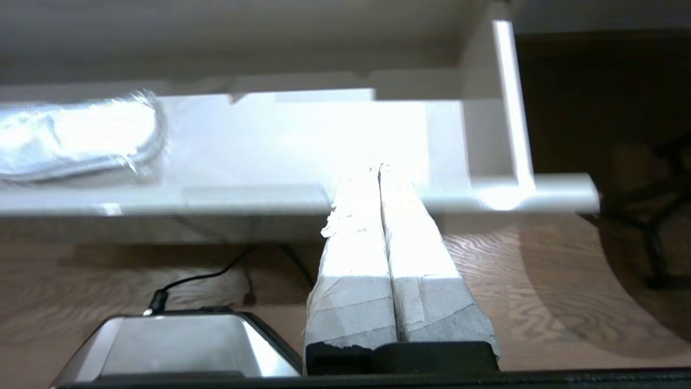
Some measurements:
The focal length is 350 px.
(1) Point <28, 297> from point <576, 67>, distance? Measure in millimetres. Format: JSON
Solution: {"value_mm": 1575}
(2) What is the true 3D distance from point <67, 252> to point <404, 60>? Measure in millimetres. Format: JSON
Solution: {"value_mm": 957}
(3) How much further from the lens than point <166, 62> is point <576, 67>? Measure in millimetres. Format: JSON
Solution: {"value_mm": 453}
(4) Tell me the distance from the viewpoint to point <404, 60>. Measure in millimetres. Format: JSON
Solution: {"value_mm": 521}
